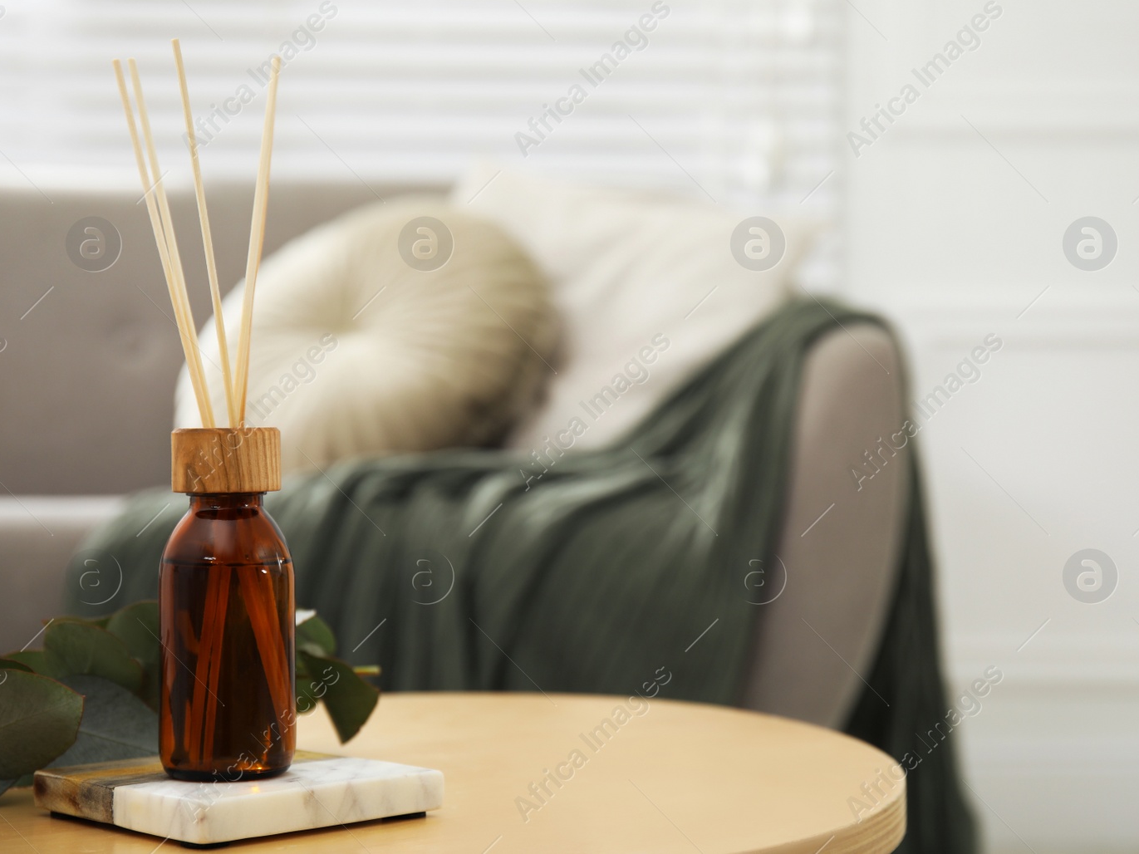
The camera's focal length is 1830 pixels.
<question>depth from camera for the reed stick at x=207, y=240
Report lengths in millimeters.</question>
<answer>675 millimeters</answer>
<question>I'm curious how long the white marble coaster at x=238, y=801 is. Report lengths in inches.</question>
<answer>5.7 inches</answer>
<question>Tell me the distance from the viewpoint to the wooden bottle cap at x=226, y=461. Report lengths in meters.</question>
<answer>0.670 meters</answer>
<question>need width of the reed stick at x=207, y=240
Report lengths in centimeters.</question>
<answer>0.4 centimeters</answer>
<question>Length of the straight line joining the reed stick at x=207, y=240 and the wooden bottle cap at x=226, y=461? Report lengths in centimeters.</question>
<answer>8.2 centimeters</answer>
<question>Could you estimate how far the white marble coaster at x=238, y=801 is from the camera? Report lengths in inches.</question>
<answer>24.7 inches</answer>
